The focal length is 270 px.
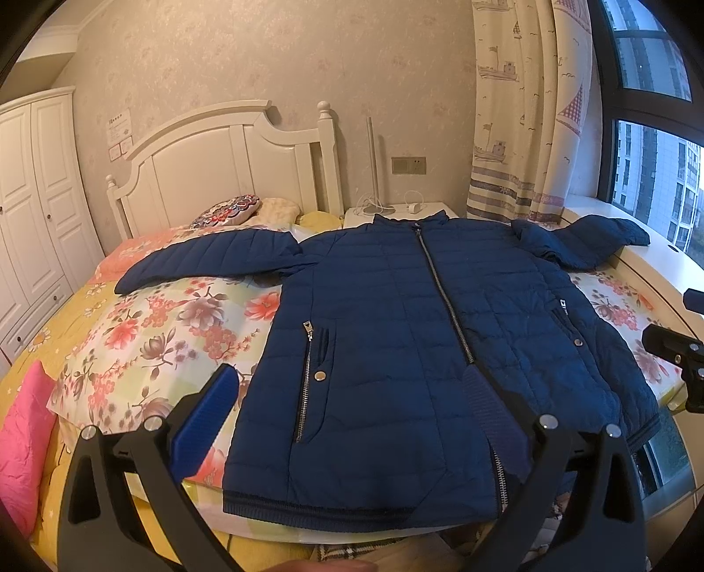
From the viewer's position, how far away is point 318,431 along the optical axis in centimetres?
23.0

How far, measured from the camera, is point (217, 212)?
107.7cm

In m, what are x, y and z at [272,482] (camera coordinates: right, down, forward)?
(-0.067, 0.162, 0.179)

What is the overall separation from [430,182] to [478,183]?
1.069 ft

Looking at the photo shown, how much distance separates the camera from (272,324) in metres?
0.374

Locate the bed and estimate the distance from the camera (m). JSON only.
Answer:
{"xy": [149, 338], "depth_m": 0.331}

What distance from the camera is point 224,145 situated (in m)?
1.142

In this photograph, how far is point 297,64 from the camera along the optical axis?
0.956 m

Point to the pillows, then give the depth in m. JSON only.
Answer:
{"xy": [227, 211], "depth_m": 1.011}

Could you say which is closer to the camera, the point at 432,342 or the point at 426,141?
the point at 432,342

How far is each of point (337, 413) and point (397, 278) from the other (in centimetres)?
25.8

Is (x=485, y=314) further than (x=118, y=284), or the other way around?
(x=118, y=284)

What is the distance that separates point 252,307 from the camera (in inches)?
17.51

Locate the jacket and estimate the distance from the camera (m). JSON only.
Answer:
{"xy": [395, 352], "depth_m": 0.307}

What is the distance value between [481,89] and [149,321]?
133.8 cm

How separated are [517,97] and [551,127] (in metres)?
0.371

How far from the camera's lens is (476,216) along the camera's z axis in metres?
1.048

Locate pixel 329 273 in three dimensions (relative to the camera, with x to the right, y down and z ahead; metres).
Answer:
(-0.040, -0.029, 0.476)

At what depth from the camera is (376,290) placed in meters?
0.420

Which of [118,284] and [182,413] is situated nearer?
[182,413]

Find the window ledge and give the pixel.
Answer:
(668, 255)
